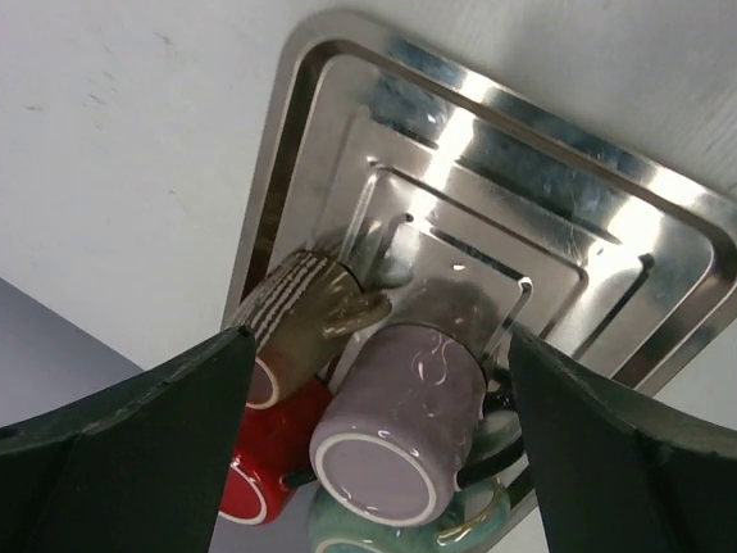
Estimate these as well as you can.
Which direction should a lid resting on the lilac mug near <391, 440> be shifted in the image to cover the red mug near <274, 434> instead, left or right?
Answer:
Left
Suppose the picture is reflected across a vertical line. Would the lilac mug near <391, 440> then sit to the left or right of the red mug near <274, 434>?
Answer:
Left
